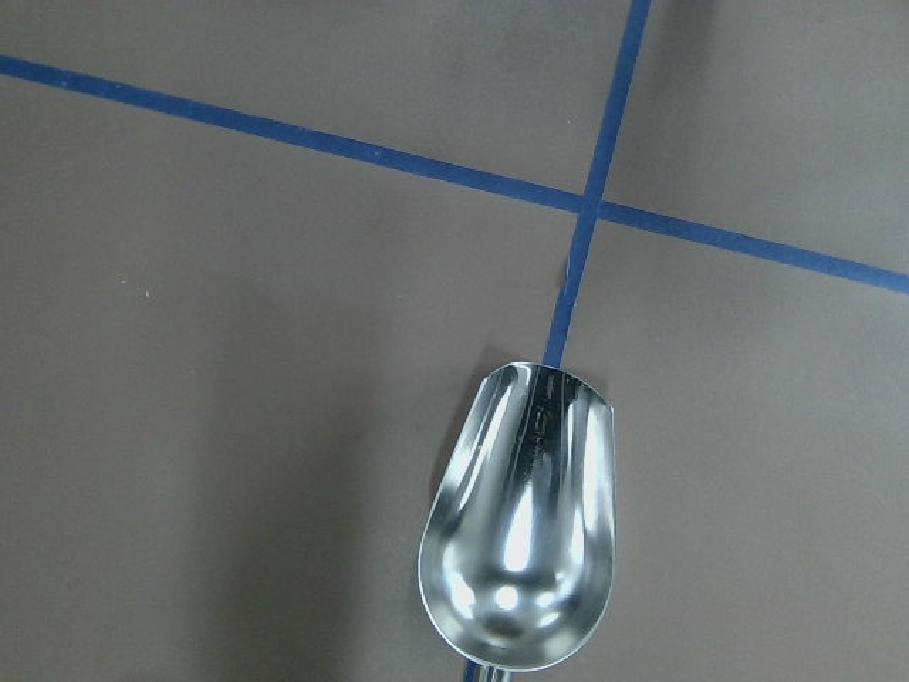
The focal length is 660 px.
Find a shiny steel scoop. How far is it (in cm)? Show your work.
Pixel: (519, 536)
Edges: (430, 513), (614, 531)
Apparent size = sqrt((614 - 430)^2 + (531 - 513)^2) = 185 px
Actual size ≈ 9.6 cm
Distance = focal length * actual size / apparent size = 660 * 9.6 / 185 = 34.2 cm
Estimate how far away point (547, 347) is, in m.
0.358
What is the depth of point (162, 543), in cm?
35.5
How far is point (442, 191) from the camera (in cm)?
35.4
